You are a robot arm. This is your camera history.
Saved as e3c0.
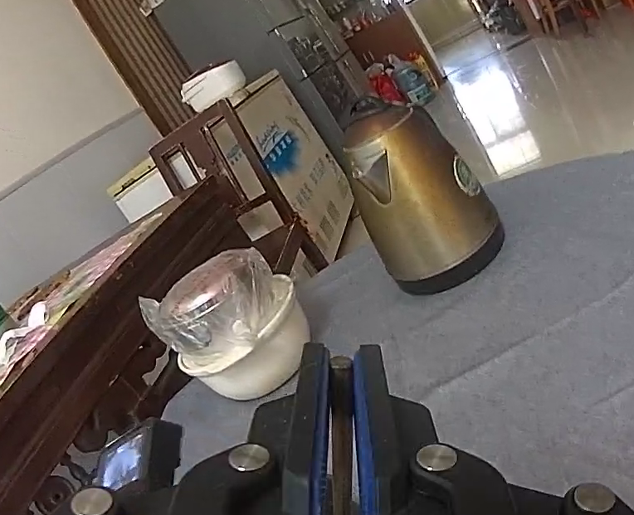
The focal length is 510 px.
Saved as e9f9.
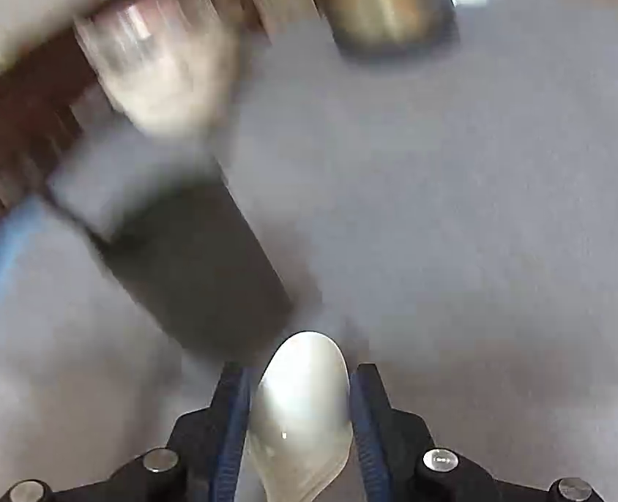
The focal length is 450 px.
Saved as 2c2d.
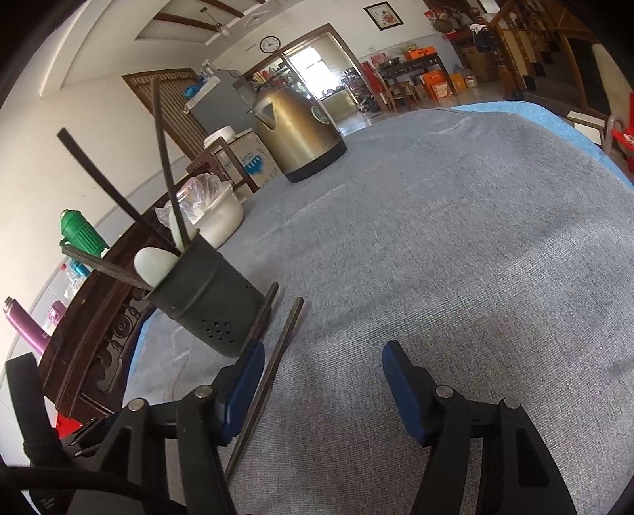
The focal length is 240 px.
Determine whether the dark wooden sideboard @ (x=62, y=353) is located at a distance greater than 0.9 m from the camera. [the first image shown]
No.

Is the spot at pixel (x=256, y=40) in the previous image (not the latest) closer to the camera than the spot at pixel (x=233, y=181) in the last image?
Yes.

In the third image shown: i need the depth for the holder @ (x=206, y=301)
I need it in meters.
Around 0.18 m.

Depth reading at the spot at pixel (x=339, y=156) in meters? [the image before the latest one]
Around 0.37 m.

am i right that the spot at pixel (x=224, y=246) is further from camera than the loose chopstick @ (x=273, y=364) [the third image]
Yes.

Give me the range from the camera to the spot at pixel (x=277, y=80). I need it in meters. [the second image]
Around 0.52 m.

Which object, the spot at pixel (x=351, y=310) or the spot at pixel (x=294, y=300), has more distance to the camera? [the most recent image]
The spot at pixel (x=294, y=300).

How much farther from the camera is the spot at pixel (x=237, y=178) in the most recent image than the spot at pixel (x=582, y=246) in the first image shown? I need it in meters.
1.04 m.

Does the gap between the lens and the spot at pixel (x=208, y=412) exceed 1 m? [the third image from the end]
No.

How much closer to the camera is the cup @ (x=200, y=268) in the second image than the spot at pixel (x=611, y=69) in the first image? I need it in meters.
1.99 m.

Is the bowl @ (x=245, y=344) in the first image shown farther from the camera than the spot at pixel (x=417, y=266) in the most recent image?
Yes.

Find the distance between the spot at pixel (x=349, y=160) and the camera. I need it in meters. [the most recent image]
Around 0.40 m.

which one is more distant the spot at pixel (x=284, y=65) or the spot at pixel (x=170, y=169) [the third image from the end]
The spot at pixel (x=284, y=65).

